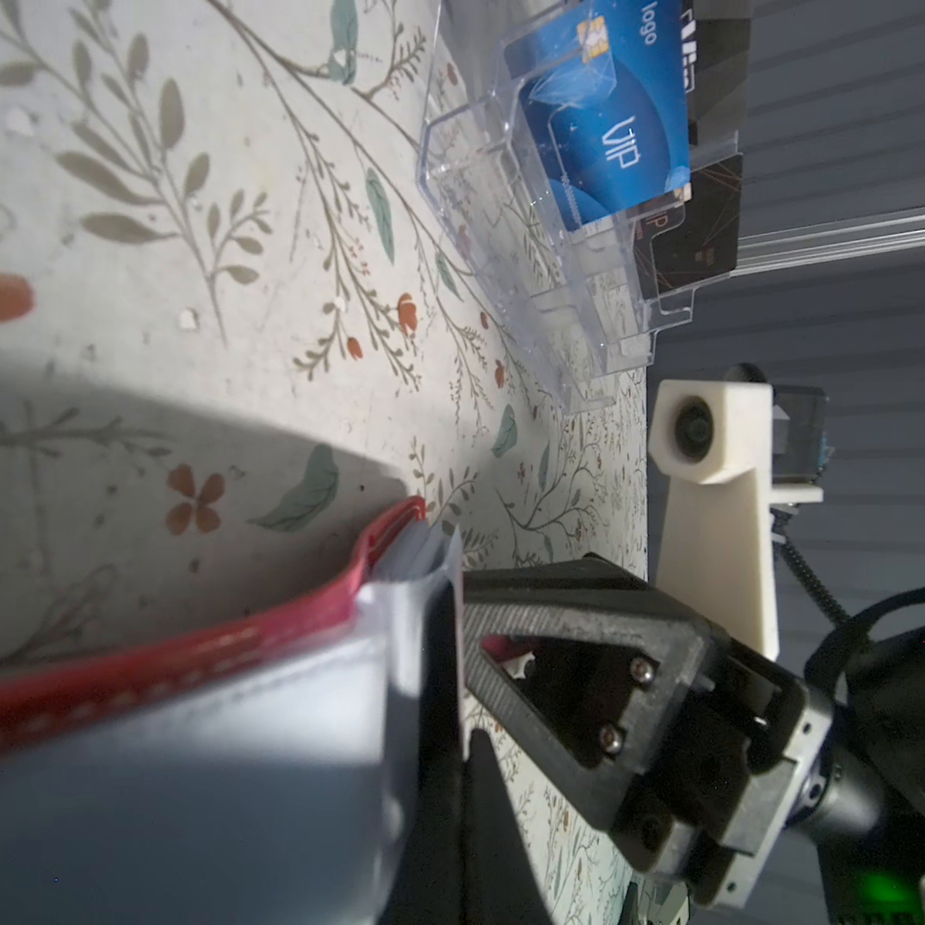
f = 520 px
**Along the gripper's forward direction, how far do the fingertips have left to the blue VIP card?**
about 15.9 cm

**The blue VIP card is to the right of the end effector, true? Answer yes or no.**
yes

**vertical gripper-frame offset to the blue VIP card?**
11.1 cm up

